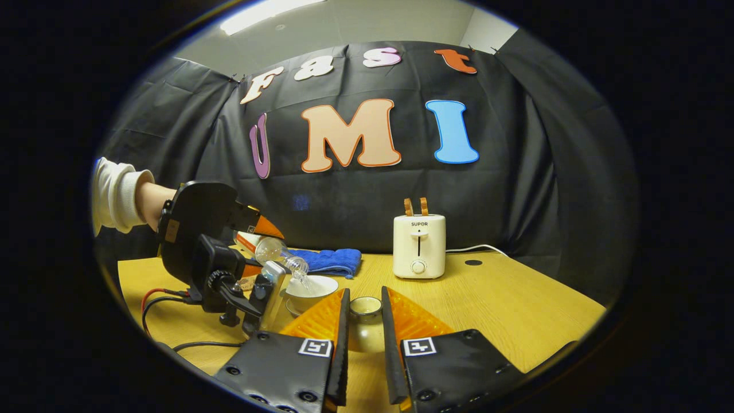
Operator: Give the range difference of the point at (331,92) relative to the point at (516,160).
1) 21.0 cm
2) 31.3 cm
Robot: 1
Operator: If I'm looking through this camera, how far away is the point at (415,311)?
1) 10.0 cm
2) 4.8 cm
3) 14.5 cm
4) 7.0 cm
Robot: 1
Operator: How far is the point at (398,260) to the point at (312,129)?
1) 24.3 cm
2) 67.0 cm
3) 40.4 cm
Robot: 2
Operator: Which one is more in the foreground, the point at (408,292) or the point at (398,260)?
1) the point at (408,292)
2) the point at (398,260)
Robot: 1
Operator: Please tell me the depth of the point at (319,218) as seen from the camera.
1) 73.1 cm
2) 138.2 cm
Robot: 1
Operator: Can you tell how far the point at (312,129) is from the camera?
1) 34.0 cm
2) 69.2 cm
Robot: 2
